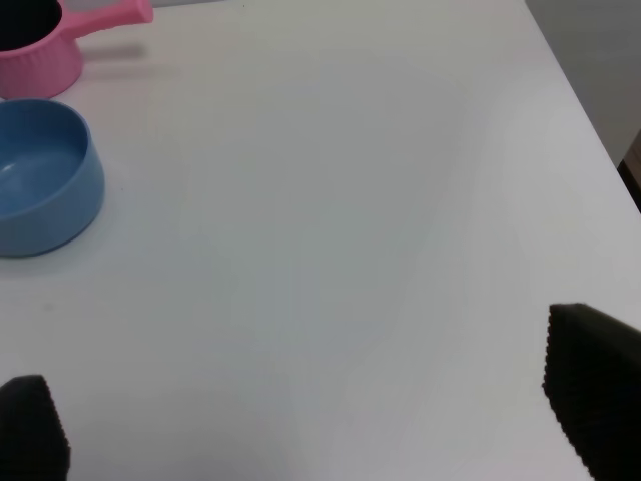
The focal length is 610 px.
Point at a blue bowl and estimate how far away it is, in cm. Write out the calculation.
Position in the image: (40, 181)
Endpoints: (52, 101), (52, 250)
Size in pixels = 250 - 101 = 149 px
Real size ≈ 11.4 cm
Depth = focal length · real size / size in pixels = 610 · 11.4 / 149 = 46.7 cm
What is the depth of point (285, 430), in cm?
34.8
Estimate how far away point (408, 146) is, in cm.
49.3
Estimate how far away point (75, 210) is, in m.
0.420
